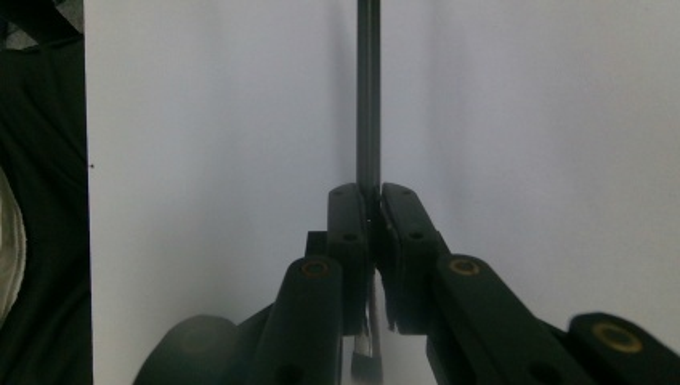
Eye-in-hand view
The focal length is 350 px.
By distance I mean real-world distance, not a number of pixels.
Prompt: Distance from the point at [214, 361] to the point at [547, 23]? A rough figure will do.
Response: Roughly 0.19 m

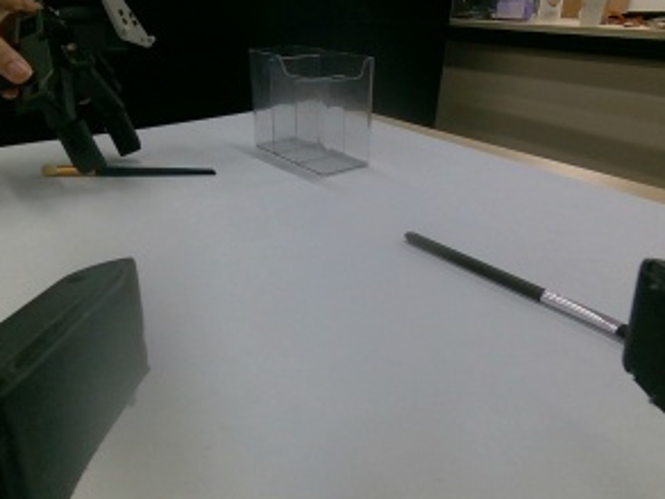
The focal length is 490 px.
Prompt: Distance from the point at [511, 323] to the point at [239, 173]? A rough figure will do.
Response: Roughly 0.29 m

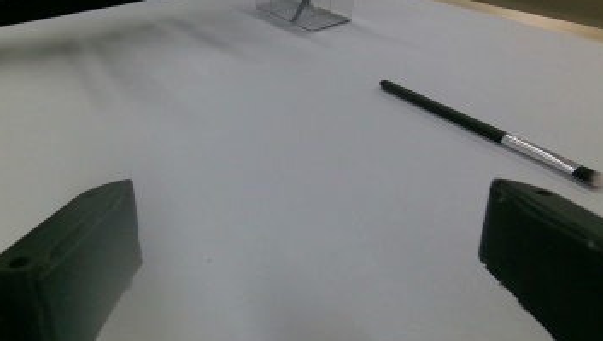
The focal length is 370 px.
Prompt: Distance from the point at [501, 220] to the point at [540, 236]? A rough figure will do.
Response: Roughly 0.01 m

